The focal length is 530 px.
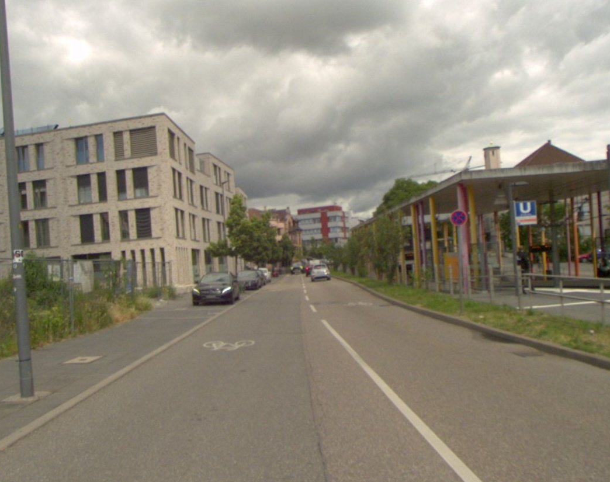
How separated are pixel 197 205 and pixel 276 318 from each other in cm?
3683

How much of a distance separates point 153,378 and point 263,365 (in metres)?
2.11

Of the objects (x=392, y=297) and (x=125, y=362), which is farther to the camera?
(x=392, y=297)

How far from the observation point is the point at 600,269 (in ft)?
118

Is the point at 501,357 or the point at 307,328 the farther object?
the point at 307,328

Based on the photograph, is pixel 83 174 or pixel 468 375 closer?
pixel 468 375

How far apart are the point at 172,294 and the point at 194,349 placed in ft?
58.9

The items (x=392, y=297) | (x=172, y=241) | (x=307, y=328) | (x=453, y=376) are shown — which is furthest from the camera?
(x=172, y=241)

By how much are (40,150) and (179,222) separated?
13959 millimetres

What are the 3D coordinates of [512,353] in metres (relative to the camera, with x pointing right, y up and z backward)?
(3.80, -2.09, -10.08)

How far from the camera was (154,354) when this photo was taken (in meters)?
10.5

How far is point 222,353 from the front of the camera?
34.5 feet

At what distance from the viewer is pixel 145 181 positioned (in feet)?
143

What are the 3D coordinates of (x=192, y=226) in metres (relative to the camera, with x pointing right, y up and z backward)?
(-10.71, 1.31, -49.04)

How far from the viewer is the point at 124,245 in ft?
143

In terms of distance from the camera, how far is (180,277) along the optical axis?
43897mm

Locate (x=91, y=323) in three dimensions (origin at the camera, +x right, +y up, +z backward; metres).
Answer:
(-5.86, -2.25, -14.01)

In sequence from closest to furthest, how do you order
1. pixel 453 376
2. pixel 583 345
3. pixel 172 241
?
pixel 453 376, pixel 583 345, pixel 172 241

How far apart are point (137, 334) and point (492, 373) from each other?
928cm

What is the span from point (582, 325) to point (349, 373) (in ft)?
19.7

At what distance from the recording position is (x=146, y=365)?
30.3 ft

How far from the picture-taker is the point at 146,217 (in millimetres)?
43371

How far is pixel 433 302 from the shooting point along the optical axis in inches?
765
